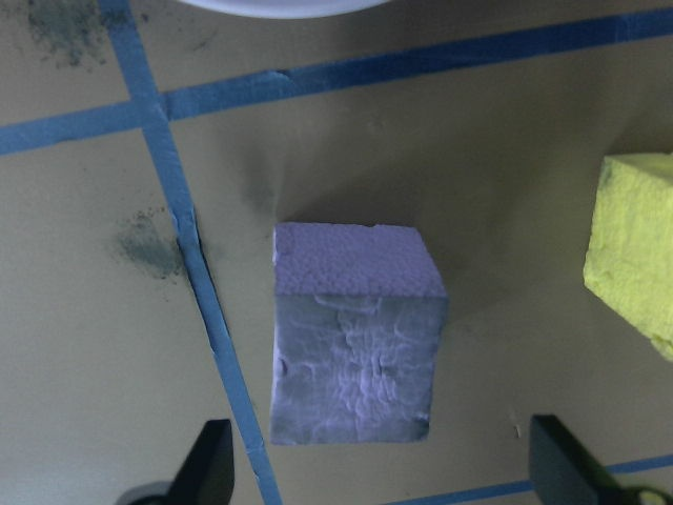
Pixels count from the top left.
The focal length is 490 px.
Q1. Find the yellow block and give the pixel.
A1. (637, 247)

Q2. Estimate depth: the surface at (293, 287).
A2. Somewhere near 0.152 m.

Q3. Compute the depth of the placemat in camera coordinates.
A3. I can't spot any placemat.

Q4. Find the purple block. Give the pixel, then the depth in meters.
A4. (352, 337), 0.157 m

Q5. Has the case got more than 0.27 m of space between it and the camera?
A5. The camera can't see the case from here.

